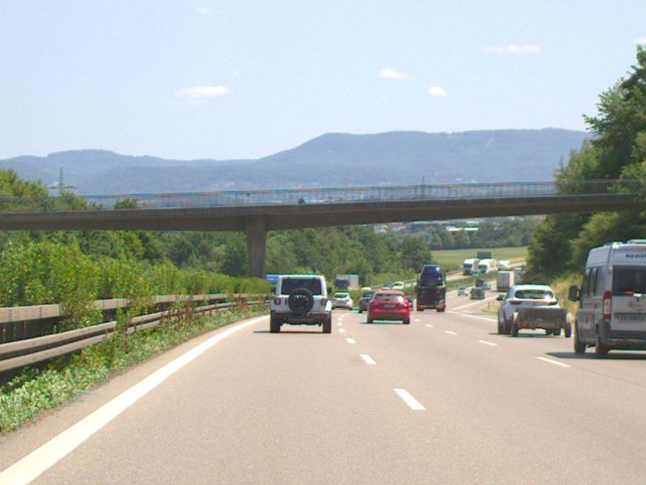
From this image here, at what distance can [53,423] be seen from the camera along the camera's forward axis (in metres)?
25.8

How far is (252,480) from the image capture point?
748 inches

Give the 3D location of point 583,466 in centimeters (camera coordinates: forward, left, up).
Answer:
(2091, -214, -182)

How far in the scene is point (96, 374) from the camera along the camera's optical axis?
112ft

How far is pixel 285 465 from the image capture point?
20.4 metres

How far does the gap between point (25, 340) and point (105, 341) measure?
25.3ft

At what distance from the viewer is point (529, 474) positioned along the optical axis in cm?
1991

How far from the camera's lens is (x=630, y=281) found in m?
53.0

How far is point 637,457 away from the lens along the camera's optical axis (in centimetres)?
2214

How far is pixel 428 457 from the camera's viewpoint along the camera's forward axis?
2163 cm

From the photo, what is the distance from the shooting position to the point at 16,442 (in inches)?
899

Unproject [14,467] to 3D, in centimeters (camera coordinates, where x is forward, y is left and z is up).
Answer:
(1967, 239, -173)

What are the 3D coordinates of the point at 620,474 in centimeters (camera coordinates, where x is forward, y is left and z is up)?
(2012, -235, -183)
